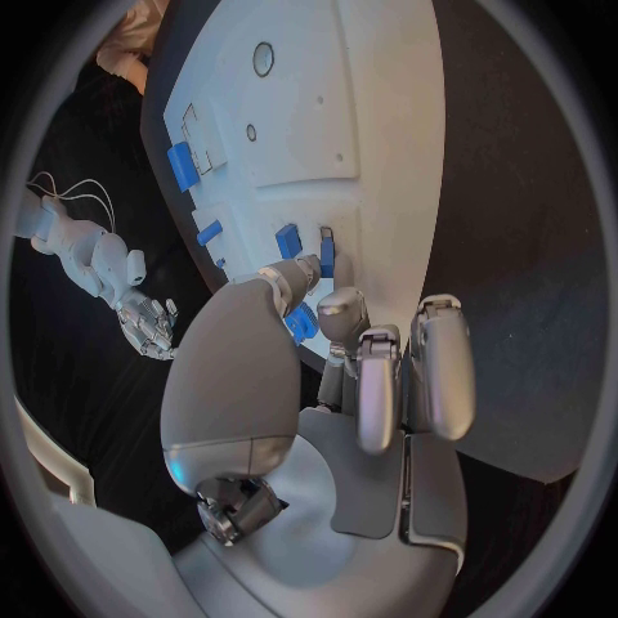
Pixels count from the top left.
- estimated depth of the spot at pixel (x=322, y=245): 0.136 meters
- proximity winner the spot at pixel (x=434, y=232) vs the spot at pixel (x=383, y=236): The spot at pixel (x=434, y=232)
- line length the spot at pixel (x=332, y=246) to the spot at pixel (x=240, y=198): 0.128 meters
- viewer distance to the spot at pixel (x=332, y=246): 0.135 meters
